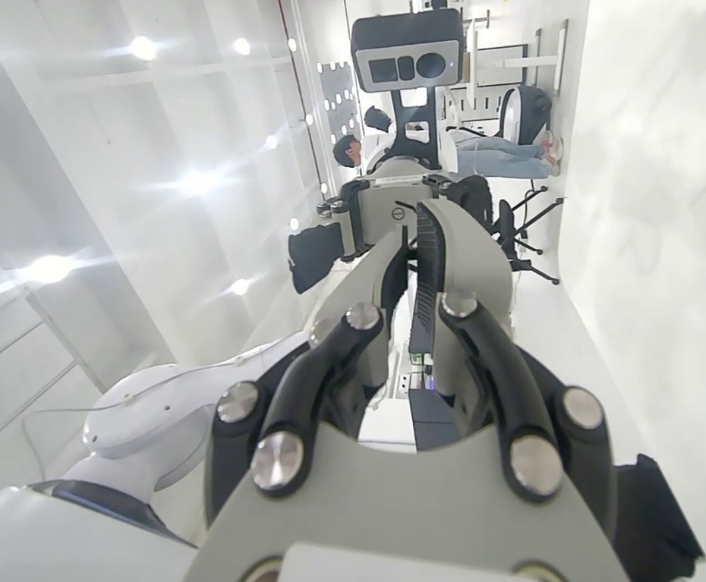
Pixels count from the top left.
Please report the distance between the lens and pixel (62, 61).

Around 3.71 meters.

Which is the more faraway one, pixel (178, 61) or pixel (249, 234)?

Pixel (249, 234).

Which is further into the scene, pixel (143, 164) or pixel (337, 4)?

Pixel (337, 4).

What distance separates pixel (53, 361) from the camera?

Around 4.66 meters.

distance camera pixel (225, 143)

Around 5.24 meters.

Give the 3D distance separating pixel (53, 361) and pixel (143, 164).

Around 2.41 meters.

If you measured straight from pixel (62, 61) to pixel (225, 143) with a ruler, what would you get?

Around 1.88 meters.

